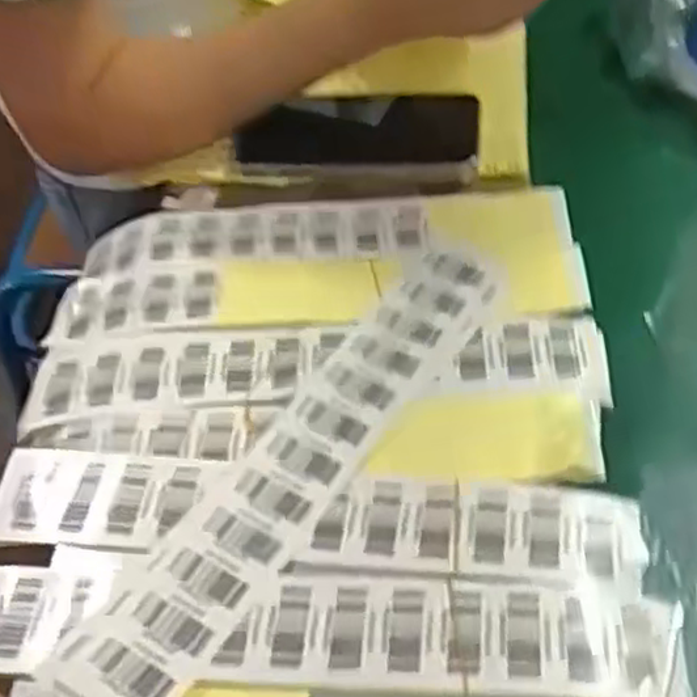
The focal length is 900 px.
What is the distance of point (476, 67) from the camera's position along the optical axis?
58.7cm

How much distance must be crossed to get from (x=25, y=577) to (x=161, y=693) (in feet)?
0.310

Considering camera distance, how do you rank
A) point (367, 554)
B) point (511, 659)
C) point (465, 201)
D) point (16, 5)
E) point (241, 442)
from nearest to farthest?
point (511, 659) < point (367, 554) < point (241, 442) < point (16, 5) < point (465, 201)

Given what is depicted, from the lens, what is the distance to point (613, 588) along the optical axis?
0.398 meters

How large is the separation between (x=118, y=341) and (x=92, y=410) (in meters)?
0.047

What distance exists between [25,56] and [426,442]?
12.87 inches

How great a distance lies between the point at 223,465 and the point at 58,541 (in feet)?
0.283

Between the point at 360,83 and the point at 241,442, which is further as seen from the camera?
the point at 360,83

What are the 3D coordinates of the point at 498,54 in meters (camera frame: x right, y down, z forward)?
(0.095, -0.185, 0.572)

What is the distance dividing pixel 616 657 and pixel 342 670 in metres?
0.117

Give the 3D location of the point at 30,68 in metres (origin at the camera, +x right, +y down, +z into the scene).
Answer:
(-0.185, -0.163, 0.551)

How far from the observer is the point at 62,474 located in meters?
0.467

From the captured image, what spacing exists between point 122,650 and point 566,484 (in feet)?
0.707

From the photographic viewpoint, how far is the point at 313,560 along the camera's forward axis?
41.8cm

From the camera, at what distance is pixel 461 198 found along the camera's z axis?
570 mm

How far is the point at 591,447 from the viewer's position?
1.389 ft

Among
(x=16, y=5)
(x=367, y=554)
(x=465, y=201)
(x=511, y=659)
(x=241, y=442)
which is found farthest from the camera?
(x=465, y=201)

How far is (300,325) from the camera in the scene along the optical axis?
0.511 m

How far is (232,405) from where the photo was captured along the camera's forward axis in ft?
1.578

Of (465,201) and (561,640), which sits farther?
(465,201)

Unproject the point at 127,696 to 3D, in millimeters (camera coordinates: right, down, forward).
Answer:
(-93, 146, 378)

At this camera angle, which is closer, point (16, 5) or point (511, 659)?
point (511, 659)

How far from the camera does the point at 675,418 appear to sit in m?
0.517
